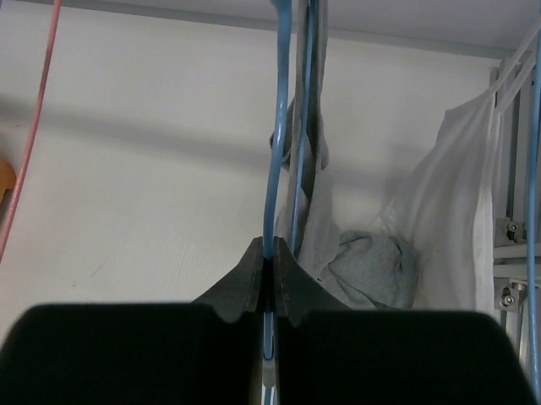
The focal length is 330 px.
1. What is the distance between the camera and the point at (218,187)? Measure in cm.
53.6 cm.
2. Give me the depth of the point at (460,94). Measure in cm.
52.7 cm.
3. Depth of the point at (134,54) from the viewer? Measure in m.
0.604 m.
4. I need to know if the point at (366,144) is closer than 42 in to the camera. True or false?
True.
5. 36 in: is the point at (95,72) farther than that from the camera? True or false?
False.
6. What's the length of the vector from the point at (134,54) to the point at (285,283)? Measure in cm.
64.9 cm.
